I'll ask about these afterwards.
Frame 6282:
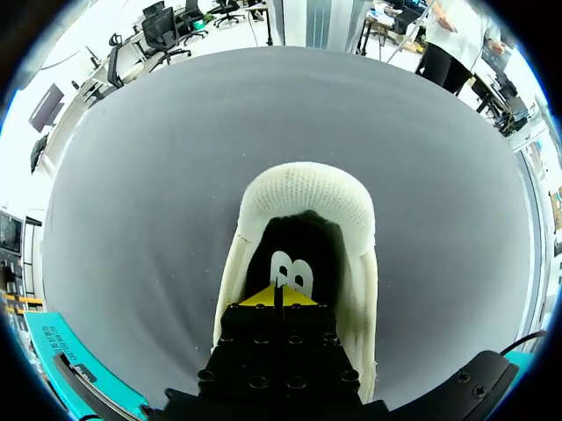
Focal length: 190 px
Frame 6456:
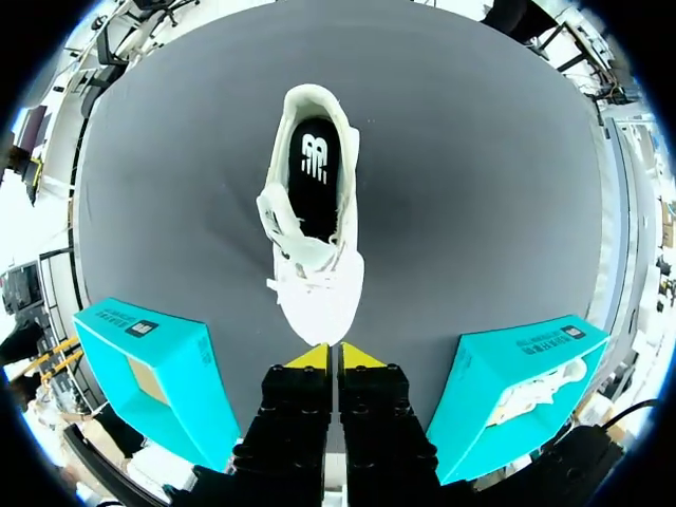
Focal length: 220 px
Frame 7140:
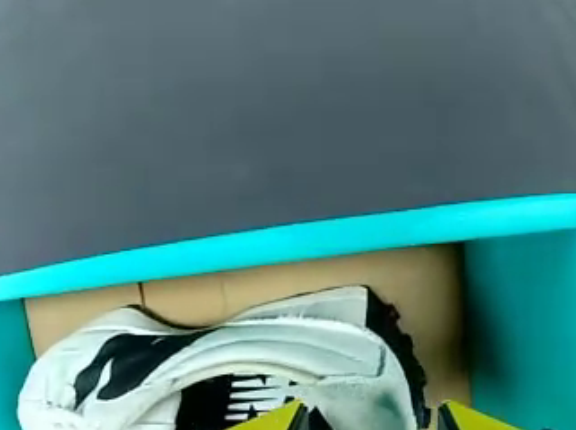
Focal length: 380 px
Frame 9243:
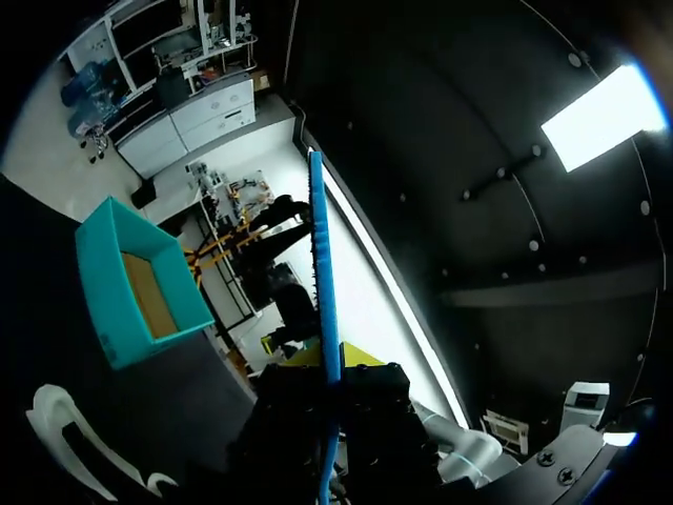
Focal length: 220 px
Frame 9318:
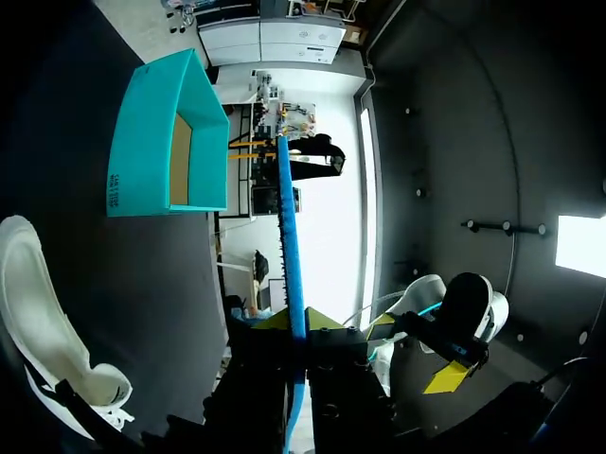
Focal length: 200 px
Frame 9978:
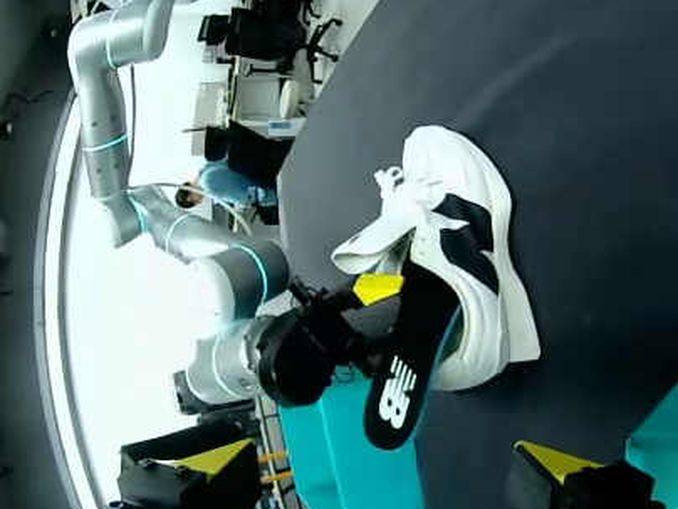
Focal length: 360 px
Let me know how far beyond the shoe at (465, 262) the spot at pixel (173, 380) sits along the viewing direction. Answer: 2192 mm
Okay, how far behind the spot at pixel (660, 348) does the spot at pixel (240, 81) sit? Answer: 3349 mm
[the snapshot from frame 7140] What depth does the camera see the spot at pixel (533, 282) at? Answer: 106 mm
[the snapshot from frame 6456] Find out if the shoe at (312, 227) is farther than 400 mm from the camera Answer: no
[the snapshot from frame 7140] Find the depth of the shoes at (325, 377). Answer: 119 mm
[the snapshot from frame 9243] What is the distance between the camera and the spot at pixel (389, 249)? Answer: 3176 mm
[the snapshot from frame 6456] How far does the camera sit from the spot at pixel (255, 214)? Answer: 285 mm
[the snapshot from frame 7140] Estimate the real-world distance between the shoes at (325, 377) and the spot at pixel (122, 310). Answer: 170 mm
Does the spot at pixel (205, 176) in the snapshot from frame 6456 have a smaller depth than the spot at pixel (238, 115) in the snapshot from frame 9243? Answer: yes
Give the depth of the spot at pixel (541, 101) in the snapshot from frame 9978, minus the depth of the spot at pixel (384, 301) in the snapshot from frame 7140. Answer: 68 mm
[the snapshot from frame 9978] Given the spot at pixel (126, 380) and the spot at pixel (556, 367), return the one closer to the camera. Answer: the spot at pixel (556, 367)
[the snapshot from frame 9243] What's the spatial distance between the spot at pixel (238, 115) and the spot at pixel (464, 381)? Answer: 5600 mm
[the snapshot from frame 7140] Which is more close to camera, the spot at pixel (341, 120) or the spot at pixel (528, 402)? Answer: the spot at pixel (528, 402)
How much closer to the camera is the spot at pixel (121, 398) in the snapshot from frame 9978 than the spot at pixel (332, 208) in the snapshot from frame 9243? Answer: 909 mm
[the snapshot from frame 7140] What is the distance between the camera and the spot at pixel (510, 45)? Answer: 207 mm
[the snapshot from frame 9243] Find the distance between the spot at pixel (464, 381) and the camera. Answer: 3066 mm
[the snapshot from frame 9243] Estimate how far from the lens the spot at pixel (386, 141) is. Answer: 2736 mm
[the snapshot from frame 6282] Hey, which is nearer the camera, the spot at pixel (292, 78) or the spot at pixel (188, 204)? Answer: the spot at pixel (188, 204)
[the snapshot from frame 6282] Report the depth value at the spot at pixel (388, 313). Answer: 138 mm
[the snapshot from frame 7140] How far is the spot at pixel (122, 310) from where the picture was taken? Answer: 234 mm
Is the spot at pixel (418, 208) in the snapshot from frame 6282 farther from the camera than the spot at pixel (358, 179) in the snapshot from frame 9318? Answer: no
